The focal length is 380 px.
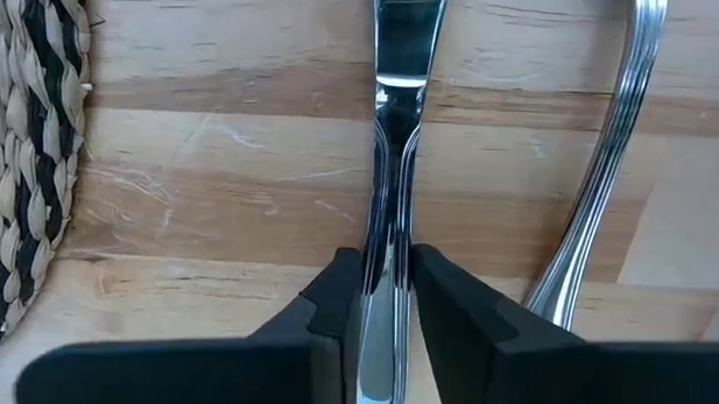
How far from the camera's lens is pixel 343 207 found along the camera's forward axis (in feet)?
0.354

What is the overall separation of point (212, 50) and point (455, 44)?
5.9 cm

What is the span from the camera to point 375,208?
10.5 cm

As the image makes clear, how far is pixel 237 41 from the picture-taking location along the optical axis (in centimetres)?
9.2

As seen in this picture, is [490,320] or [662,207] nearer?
[490,320]

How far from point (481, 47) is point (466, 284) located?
0.183 ft

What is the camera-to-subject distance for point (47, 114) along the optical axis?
0.094m

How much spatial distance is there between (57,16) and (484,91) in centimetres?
10.2

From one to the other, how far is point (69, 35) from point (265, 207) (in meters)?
0.061

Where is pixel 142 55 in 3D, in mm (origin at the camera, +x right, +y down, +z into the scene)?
(-54, -36, 93)

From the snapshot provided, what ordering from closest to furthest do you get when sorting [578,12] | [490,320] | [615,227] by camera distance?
1. [490,320]
2. [578,12]
3. [615,227]

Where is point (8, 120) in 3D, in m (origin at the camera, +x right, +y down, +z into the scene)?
(-0.089, -0.021, 0.095)

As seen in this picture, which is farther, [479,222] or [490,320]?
[479,222]

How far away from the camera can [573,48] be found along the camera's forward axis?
8.9 centimetres

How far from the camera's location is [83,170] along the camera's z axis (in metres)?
0.105

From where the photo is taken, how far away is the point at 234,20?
0.090 m

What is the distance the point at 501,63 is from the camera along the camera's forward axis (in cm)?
9.1
